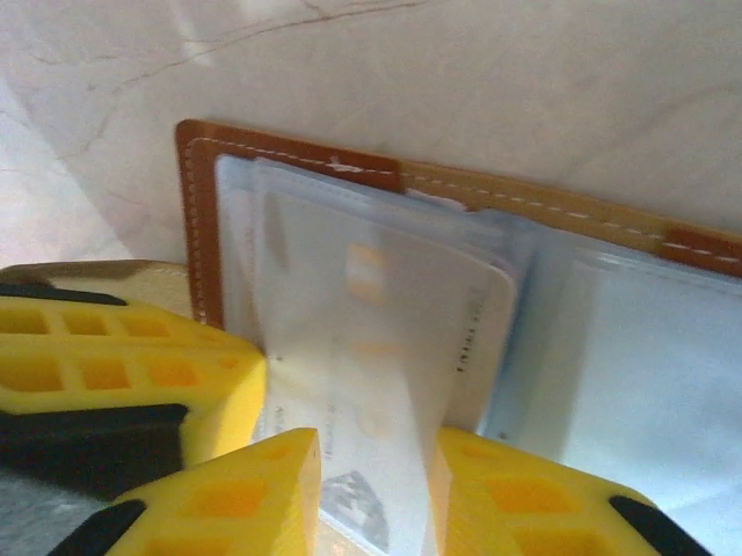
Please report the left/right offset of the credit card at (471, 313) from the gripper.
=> 1.7 cm to the right.
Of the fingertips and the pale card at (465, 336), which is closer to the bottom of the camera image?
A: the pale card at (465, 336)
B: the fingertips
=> B
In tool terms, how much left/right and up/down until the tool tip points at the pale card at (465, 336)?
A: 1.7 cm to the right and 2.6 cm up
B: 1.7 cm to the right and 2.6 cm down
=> A
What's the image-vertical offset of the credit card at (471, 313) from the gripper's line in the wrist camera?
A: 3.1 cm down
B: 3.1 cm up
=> B
